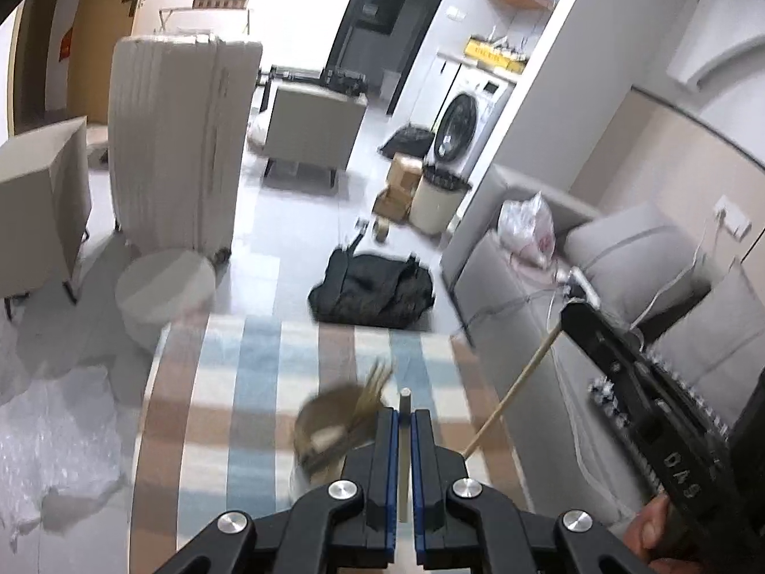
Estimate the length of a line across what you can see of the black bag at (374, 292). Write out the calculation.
True size ≈ 35.7 cm
Endpoints: (325, 269), (422, 316)
Apparent size = √((422 - 325)² + (316 - 269)²) = 108 px
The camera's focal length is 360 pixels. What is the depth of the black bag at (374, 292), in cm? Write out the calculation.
Distance from the camera = focal length · true size / apparent size = 360 · 35.7 / 108 = 119.0 cm
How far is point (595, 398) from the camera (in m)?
0.691
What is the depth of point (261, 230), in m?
1.272
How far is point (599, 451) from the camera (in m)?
0.643
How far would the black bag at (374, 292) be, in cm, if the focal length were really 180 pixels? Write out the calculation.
Distance from the camera = focal length · true size / apparent size = 180 · 35.7 / 108 = 59.5 cm
